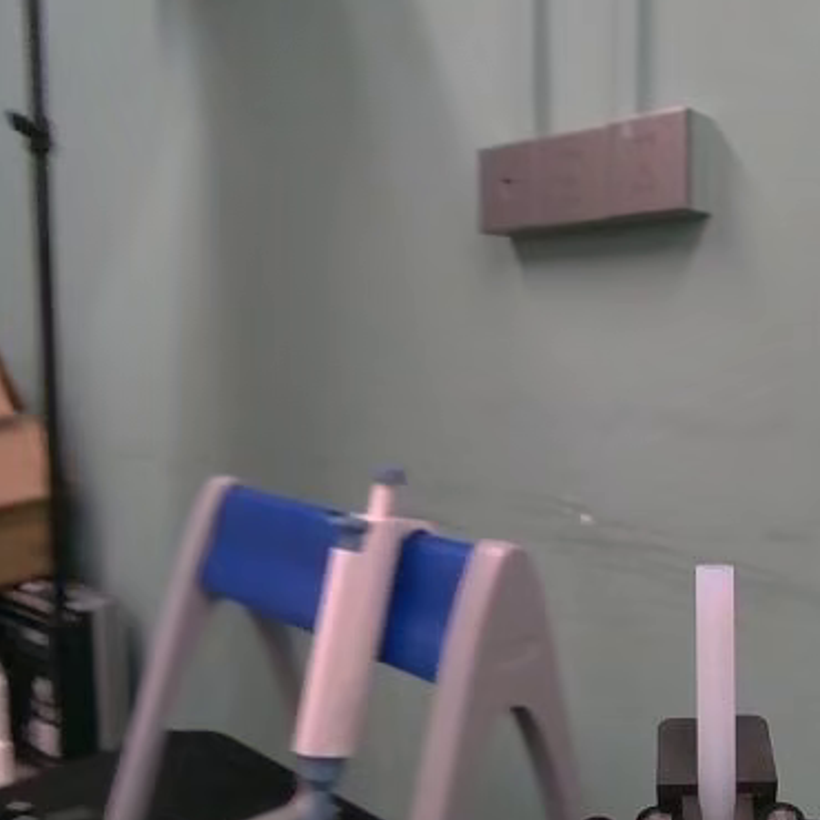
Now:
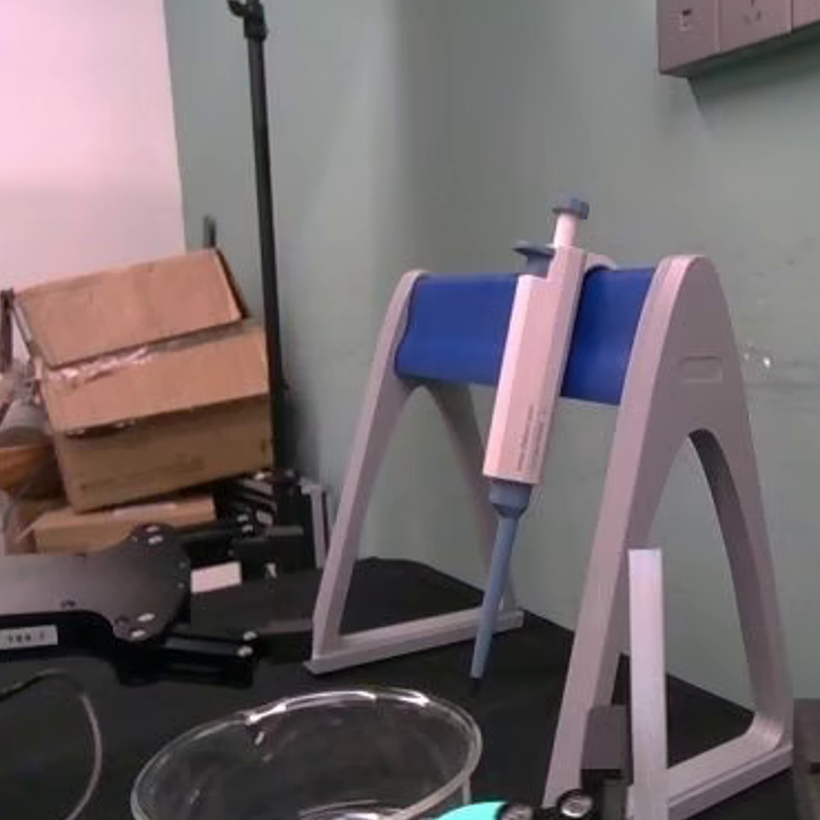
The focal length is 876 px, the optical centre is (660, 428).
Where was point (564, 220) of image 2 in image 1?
[380, 488]
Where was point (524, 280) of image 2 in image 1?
[337, 554]
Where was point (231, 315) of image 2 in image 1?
[1, 410]
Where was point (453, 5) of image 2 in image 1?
[267, 119]
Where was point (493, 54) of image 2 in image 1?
[309, 176]
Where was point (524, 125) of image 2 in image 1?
[342, 253]
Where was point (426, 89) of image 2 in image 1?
[236, 198]
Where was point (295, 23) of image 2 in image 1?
[87, 101]
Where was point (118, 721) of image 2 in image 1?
out of view
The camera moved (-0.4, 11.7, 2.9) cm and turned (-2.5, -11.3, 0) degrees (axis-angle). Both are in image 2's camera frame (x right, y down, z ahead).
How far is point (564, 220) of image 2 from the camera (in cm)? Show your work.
Same point in image 1: (380, 488)
Lens distortion: small
Without the rotation = (380, 488) rotated by (2.5, 11.3, 0) degrees = (562, 448)
Disparity in y = 448 - 220 = 228 px
Pixels from centre = 448 - 428 = 20 px
Depth = (focal length · move down - pixels from centre · move ahead) / disparity = (876 · 11.7 - 20 · 2.9) / 228 = (10249.2 - 58) / 228 = 10191.2 / 228 = 44.7 cm
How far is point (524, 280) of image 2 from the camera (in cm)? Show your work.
Same point in image 1: (337, 554)
Lens distortion: small
Without the rotation = (337, 554) rotated by (2.5, 11.3, 0) degrees = (523, 510)
Disparity in y = 510 - 280 = 230 px
Pixels from centre = 510 - 428 = 82 px
Depth = (focal length · move down - pixels from centre · move ahead) / disparity = (876 · 11.7 - 82 · 2.9) / 230 = (10249.2 - 237.8) / 230 = 10011.4 / 230 = 43.5 cm
